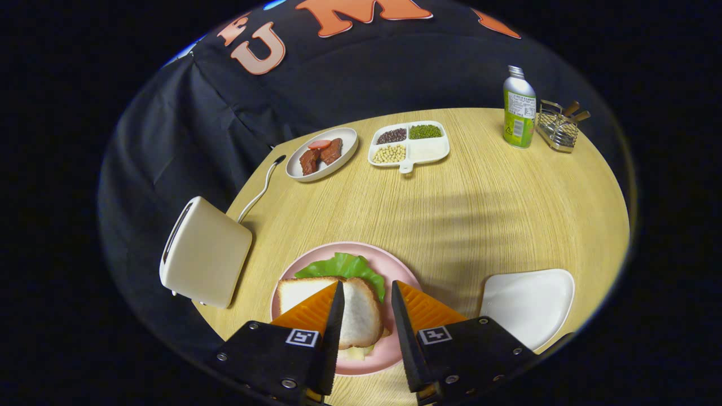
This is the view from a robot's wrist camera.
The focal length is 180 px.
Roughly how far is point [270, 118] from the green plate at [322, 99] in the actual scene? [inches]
Not visible
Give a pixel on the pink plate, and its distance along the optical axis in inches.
[403, 270], 7.0 inches
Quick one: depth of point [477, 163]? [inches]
10.5 inches
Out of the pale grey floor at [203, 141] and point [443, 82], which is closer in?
Not in this picture
